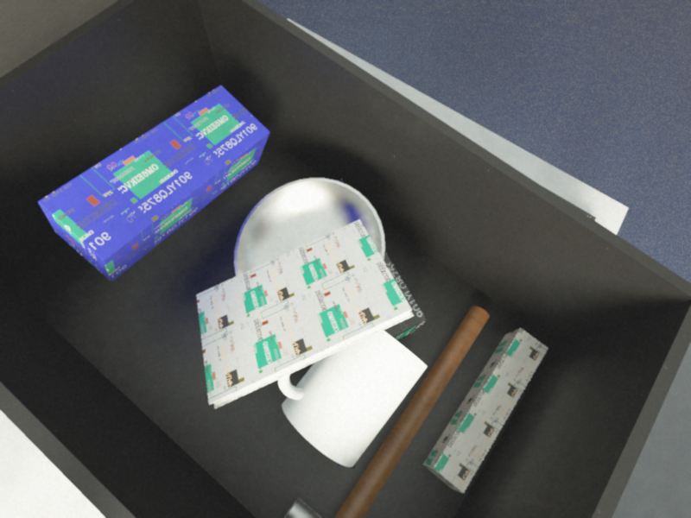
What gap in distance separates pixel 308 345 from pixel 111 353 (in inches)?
11.89

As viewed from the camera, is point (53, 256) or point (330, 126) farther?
point (53, 256)

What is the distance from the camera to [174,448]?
0.45 m

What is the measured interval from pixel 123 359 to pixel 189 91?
0.35m

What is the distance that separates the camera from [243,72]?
1.775 ft

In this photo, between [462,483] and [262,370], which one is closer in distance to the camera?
[262,370]

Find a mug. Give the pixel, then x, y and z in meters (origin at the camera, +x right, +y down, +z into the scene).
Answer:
[351, 395], at (0.005, 0.116, 0.357)

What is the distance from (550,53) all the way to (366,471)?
2060mm

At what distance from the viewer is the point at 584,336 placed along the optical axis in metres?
0.48

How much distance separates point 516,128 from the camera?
5.695ft

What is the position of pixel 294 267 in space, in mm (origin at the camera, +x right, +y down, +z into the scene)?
(-48, 8, 404)

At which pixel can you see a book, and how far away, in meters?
[295, 312], 0.369 meters

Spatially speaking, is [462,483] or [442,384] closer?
[462,483]

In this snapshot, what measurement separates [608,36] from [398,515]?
2.32 meters

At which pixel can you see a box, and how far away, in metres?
[156, 182], 0.397 metres

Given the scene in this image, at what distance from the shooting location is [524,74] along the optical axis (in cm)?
184.7

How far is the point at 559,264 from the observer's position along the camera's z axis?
16.70 inches

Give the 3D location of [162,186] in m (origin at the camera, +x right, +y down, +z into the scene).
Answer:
(-0.172, -0.069, 0.398)

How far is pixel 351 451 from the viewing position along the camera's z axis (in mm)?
361

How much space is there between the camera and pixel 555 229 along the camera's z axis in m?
0.39
